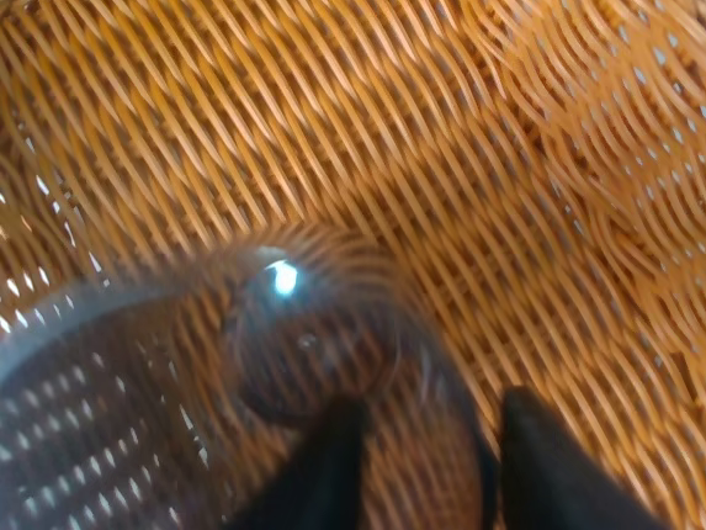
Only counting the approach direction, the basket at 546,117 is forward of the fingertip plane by 9.4 centimeters.
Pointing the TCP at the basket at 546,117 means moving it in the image up.
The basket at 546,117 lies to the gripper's right.
